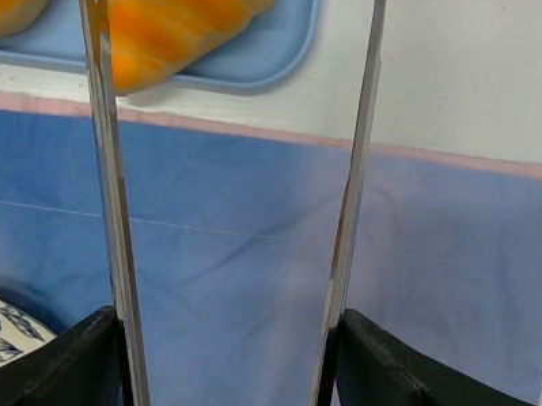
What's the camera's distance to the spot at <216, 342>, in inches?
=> About 11 in
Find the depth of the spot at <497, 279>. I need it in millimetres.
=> About 278 mm
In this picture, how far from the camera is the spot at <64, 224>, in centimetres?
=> About 27 cm
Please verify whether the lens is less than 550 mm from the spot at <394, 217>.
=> Yes
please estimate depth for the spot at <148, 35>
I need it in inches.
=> About 9 in
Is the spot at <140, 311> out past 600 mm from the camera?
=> No
